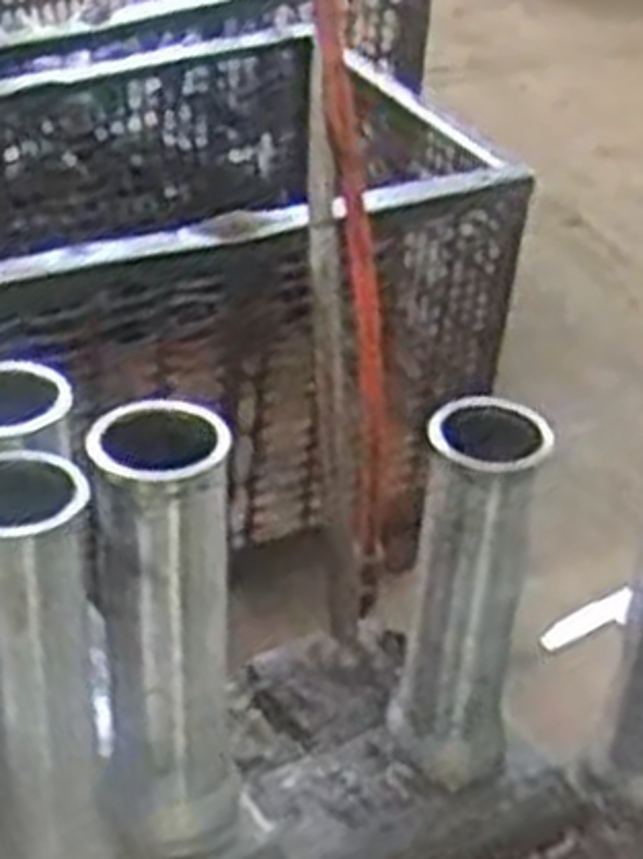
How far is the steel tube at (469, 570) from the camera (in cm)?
75.2
